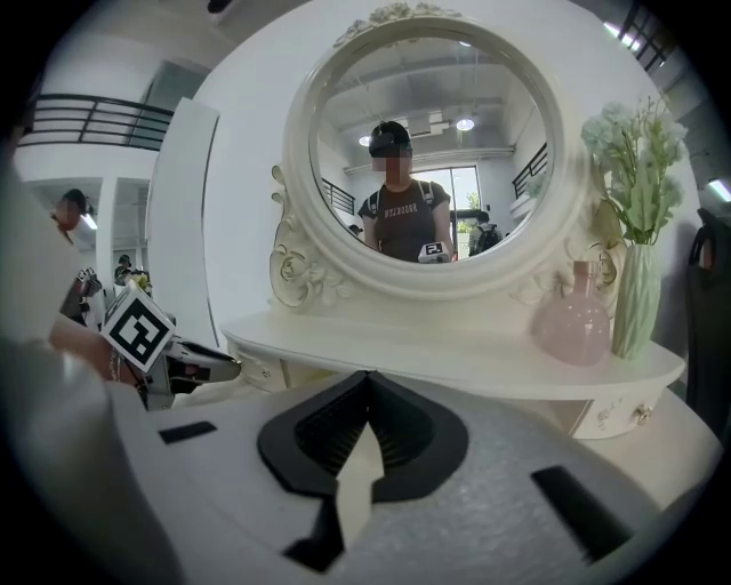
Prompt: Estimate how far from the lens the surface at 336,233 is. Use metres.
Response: It's about 0.268 metres away.

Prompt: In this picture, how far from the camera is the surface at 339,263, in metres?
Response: Maybe 0.273 metres.

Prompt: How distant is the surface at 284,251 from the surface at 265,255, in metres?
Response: Just about 0.131 metres.

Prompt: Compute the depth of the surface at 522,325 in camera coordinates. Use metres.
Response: 0.188 metres.

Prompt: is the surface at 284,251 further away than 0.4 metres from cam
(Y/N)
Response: N.

